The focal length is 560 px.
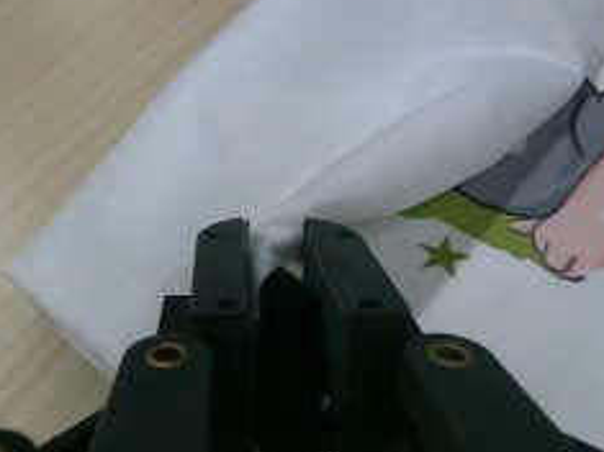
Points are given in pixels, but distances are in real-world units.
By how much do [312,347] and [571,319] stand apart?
0.087 m

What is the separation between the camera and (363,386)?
0.079 meters

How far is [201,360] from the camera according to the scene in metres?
0.069

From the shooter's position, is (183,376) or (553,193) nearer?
(183,376)

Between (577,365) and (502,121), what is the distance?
0.064 metres

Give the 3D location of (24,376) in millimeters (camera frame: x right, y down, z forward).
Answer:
(-81, 44, 155)

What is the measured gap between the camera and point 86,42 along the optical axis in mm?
254

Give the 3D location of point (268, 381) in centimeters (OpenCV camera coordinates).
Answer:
(-0.6, 2.5, 8.9)

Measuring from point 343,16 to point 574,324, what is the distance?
0.110m

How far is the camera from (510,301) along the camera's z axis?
0.153 metres

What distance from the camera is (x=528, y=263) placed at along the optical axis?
0.159 metres

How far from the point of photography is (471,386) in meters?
0.067

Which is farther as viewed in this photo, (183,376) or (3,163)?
(3,163)

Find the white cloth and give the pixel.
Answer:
(404, 98)

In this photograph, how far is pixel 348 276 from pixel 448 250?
82mm

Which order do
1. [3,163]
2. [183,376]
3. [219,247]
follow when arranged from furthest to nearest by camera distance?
[3,163], [219,247], [183,376]

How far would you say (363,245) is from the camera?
0.101m

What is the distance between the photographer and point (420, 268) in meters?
0.161
